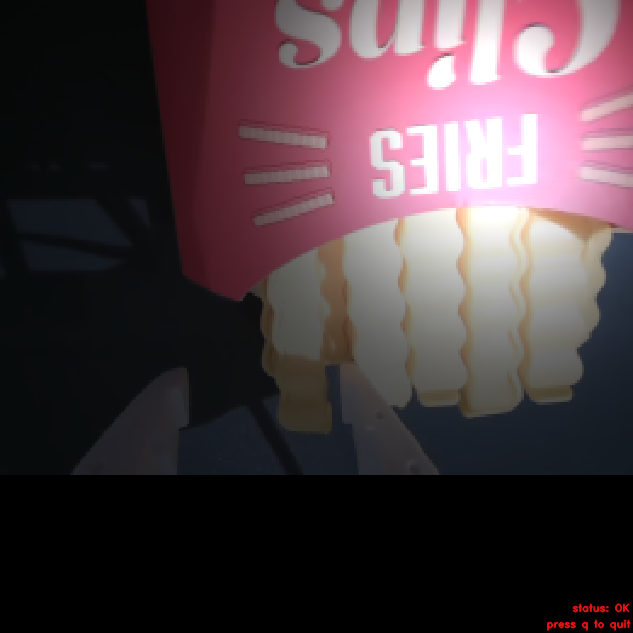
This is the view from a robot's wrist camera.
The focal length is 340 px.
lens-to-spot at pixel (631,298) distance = 12.7 cm
